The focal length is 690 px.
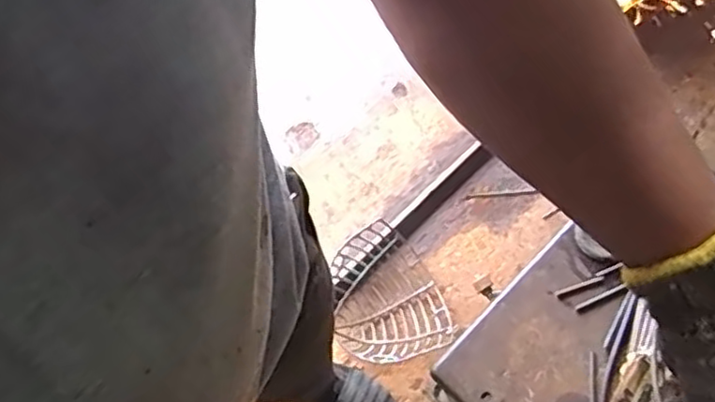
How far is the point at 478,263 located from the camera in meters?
1.262

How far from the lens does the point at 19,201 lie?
21.2cm

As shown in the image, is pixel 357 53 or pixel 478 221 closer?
pixel 478 221

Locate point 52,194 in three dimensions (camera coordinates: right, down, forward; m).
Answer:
(-0.091, -0.002, 0.217)

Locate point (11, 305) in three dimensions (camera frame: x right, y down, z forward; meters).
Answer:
(-0.106, 0.033, 0.222)

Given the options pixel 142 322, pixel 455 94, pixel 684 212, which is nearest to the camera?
pixel 142 322

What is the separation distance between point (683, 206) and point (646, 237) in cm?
2.2

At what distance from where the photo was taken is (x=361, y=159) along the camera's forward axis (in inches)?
53.90

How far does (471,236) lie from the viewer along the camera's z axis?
127.4 cm

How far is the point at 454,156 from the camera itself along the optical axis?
133.6 centimetres

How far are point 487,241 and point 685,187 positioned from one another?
99.9 cm

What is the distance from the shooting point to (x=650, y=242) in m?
0.294

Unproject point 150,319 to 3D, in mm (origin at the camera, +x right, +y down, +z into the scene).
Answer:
(-75, 43, 256)

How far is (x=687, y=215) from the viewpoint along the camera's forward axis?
0.280 m

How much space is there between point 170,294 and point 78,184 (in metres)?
0.056

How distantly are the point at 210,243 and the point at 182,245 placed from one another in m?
0.010

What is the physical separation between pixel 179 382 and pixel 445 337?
3.043 ft

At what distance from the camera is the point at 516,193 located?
1275 mm

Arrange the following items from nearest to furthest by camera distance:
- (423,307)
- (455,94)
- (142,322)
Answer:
(142,322), (455,94), (423,307)

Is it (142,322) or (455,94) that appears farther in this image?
(455,94)

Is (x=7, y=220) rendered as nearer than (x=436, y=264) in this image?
Yes

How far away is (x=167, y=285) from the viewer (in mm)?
254

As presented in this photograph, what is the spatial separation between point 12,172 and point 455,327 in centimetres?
103.2
